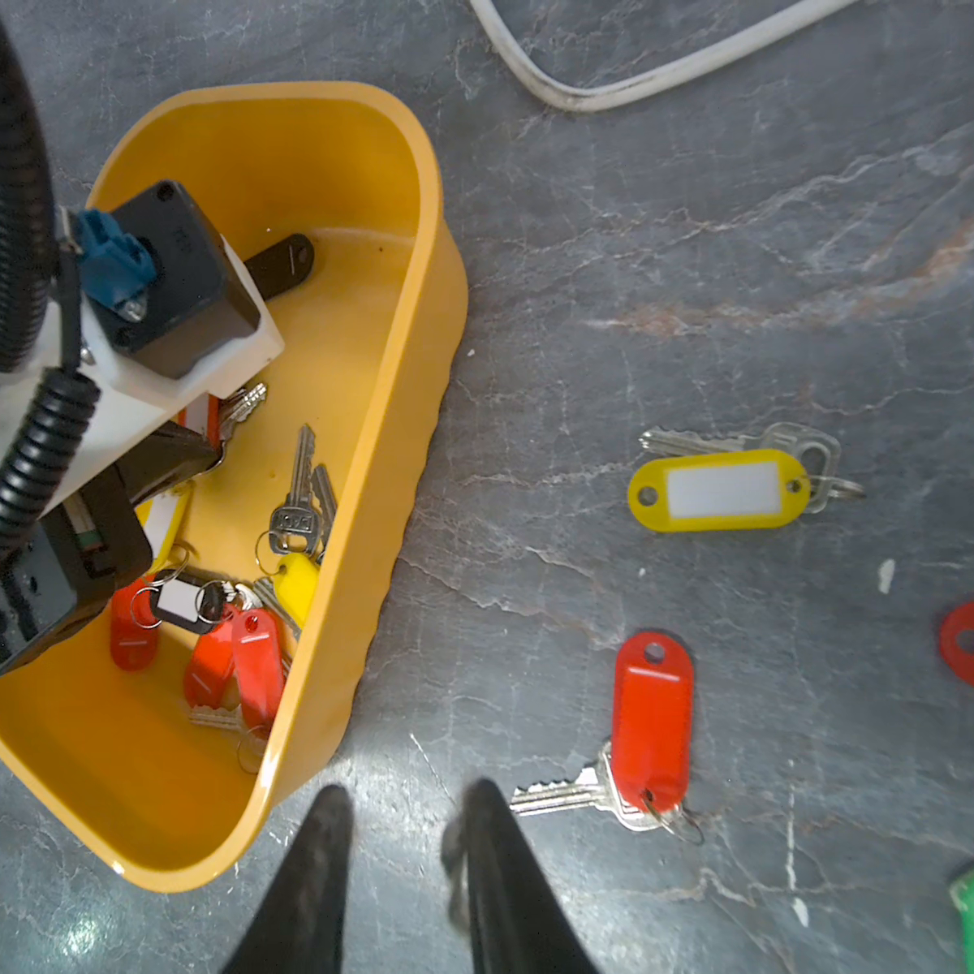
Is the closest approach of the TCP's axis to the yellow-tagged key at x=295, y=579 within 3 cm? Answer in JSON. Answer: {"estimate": false}
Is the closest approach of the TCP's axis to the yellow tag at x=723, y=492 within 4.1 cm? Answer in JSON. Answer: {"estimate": false}
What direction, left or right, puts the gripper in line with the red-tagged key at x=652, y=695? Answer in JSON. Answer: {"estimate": "right"}
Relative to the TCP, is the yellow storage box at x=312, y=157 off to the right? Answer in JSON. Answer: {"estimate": false}
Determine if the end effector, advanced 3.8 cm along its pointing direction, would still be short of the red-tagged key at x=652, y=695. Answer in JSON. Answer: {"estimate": true}
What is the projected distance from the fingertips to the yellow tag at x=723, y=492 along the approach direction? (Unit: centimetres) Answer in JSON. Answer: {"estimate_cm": 8.7}
